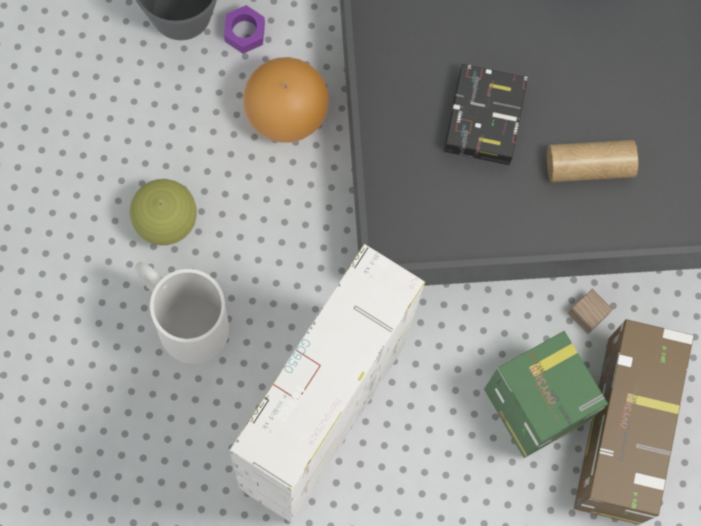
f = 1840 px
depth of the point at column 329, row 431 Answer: The camera is 4.8 feet from the point at column 329, row 431.
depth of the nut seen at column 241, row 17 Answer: The camera is 6.0 feet from the nut seen at column 241, row 17.
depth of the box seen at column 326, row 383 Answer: The camera is 4.8 feet from the box seen at column 326, row 383.
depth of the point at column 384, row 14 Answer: The camera is 6.0 feet from the point at column 384, row 14.
